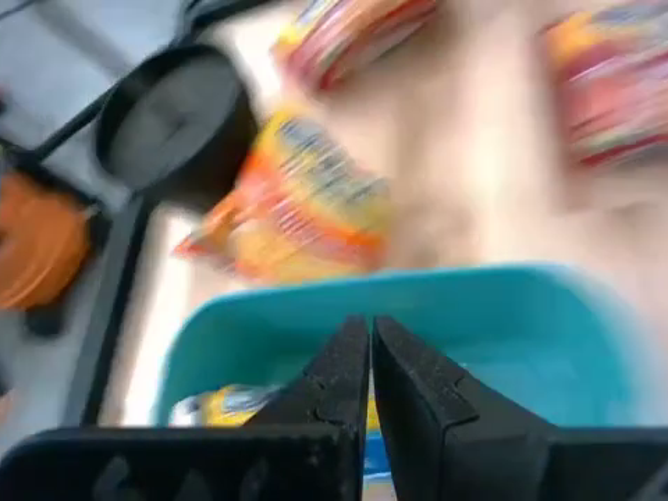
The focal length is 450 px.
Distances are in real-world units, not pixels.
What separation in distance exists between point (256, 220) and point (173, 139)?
82mm

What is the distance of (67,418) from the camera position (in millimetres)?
320

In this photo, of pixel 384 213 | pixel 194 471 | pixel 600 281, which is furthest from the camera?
pixel 384 213

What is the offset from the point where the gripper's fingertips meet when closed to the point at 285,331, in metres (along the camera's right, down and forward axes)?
(-0.035, 0.024, 0.134)

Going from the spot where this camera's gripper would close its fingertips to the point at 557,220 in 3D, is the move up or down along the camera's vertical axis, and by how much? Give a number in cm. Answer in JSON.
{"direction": "up", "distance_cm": 3.7}

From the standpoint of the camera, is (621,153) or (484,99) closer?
(621,153)

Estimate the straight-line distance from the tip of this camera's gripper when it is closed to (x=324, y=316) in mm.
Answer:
125

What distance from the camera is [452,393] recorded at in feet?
0.220

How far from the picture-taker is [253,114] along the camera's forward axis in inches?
11.29

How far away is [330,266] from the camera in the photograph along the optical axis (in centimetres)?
26.2

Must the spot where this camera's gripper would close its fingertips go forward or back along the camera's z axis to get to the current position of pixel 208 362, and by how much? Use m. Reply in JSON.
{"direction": "forward", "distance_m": 0.116}

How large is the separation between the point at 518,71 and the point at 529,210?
0.363ft

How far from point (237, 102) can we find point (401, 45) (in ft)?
0.540

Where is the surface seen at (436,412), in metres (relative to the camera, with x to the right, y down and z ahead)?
(0.014, 0.022, 0.062)

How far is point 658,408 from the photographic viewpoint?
206 millimetres

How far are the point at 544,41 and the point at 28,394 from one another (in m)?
1.829

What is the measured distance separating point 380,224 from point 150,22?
2.599 m

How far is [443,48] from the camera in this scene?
349mm

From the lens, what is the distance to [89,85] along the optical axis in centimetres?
234.4

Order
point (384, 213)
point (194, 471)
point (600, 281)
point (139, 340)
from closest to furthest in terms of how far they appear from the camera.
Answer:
1. point (194, 471)
2. point (600, 281)
3. point (384, 213)
4. point (139, 340)

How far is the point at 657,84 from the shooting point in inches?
9.72

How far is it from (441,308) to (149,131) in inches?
8.89

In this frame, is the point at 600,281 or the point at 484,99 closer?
the point at 600,281

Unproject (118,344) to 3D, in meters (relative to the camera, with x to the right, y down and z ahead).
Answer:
(-0.168, 0.074, 0.348)

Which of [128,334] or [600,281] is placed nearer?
[600,281]

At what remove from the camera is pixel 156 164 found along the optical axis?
28.1cm

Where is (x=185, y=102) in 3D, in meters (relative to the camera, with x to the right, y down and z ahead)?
(-0.100, -0.100, 0.302)
